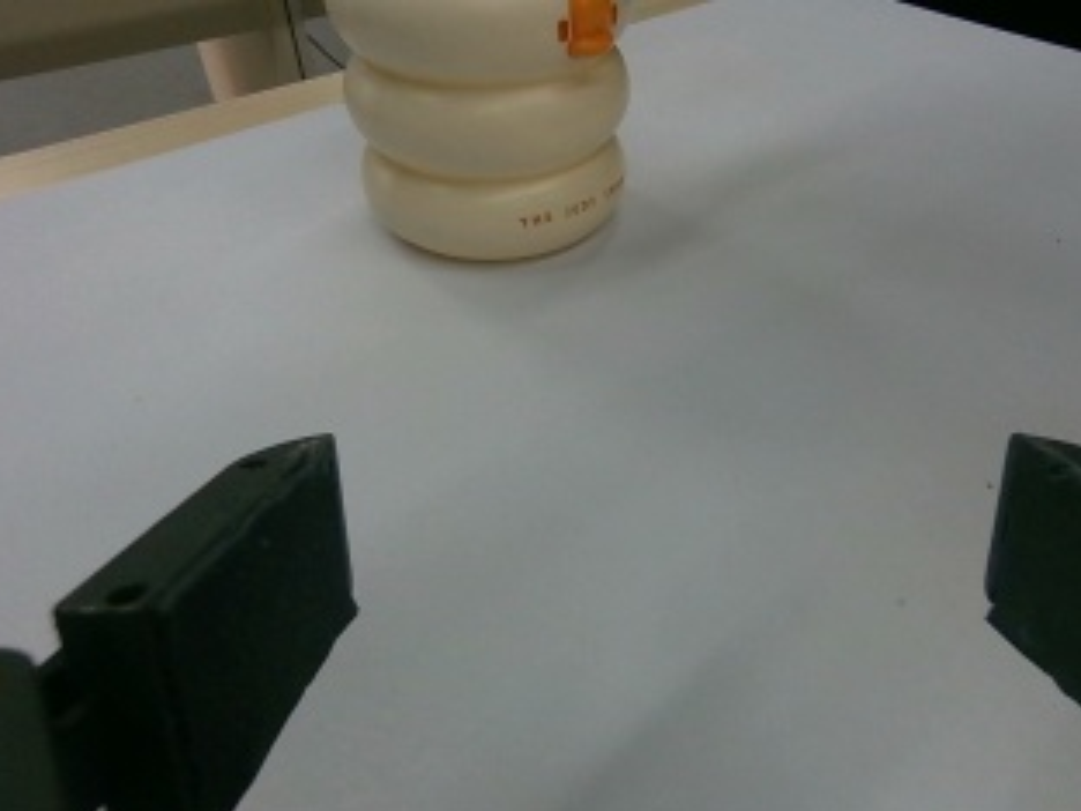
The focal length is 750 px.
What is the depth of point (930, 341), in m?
0.263
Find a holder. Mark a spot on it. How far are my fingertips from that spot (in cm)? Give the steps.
Where the fingertips would meet: at (674, 466), depth ≈ 11.4 cm
Holder: at (493, 164), depth ≈ 25.2 cm
Ahead = object depth − fingertip depth = 25.2 − 11.4 = 13.8 cm
Right of the fingertips ≈ -4.9 cm
Down from the fingertips ≈ -9.2 cm
Distance = √(ahead² + right² + down²) = √(13.8² + (-4.9)² + (-9.2)²) = 17.3 cm
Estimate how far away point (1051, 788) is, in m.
0.157
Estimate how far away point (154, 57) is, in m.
2.014
